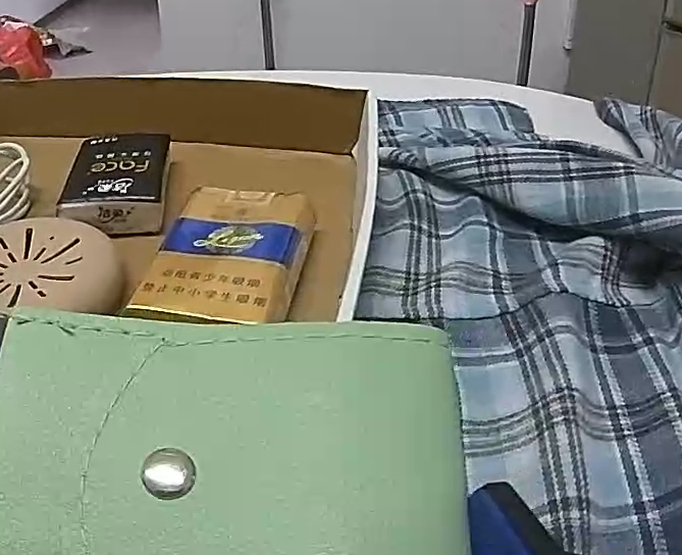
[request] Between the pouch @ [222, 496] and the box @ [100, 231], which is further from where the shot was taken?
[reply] Of the pair the box @ [100, 231] and the pouch @ [222, 496], the one farther out is the box.
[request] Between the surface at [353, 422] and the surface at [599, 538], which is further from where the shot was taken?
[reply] Of the pair the surface at [599, 538] and the surface at [353, 422], the one farther out is the surface at [599, 538].
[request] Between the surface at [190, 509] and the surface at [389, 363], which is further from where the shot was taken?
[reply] Of the pair the surface at [389, 363] and the surface at [190, 509], the one farther out is the surface at [389, 363].
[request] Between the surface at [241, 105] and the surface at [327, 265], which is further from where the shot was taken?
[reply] Of the pair the surface at [327, 265] and the surface at [241, 105], the one farther out is the surface at [241, 105].
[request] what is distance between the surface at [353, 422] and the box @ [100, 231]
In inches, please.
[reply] The surface at [353, 422] and the box @ [100, 231] sit about 6.9 inches from each other.
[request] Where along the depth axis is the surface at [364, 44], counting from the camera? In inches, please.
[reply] Along the camera's viewing axis, the surface at [364, 44] is 52.7 inches out.
